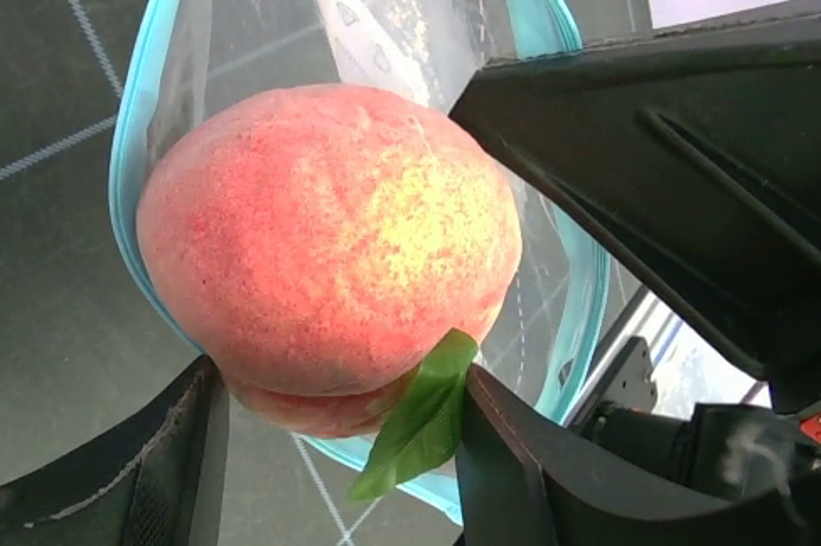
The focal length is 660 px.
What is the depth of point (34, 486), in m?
0.08
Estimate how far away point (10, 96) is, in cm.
20.6
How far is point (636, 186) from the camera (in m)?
0.13
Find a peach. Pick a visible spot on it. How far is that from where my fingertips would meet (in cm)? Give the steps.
Where the fingertips would meet: at (342, 378), depth ≈ 14.9 cm
Peach: at (327, 226), depth ≈ 11.3 cm
Forward = object depth - fingertip depth = 11.3 - 14.9 = -3.6 cm
Right of the fingertips ≈ -0.2 cm
Down from the fingertips ≈ -3.0 cm
Straight-line distance = √(forward² + right² + down²) = √((-3.6)² + (-0.2)² + (-3.0)²) = 4.7 cm
